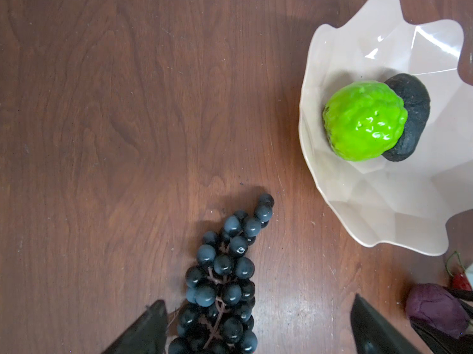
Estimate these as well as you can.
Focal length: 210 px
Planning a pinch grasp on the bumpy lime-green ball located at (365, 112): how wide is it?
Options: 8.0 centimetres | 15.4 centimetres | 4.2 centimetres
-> 8.0 centimetres
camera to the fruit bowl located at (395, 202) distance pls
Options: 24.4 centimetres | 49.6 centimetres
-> 24.4 centimetres
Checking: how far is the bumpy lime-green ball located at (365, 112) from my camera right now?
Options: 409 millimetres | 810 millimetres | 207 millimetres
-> 207 millimetres
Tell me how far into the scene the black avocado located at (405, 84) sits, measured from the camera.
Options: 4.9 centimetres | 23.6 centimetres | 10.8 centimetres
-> 23.6 centimetres
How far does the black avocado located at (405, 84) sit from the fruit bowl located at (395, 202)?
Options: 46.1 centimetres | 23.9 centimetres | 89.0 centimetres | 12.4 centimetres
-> 12.4 centimetres
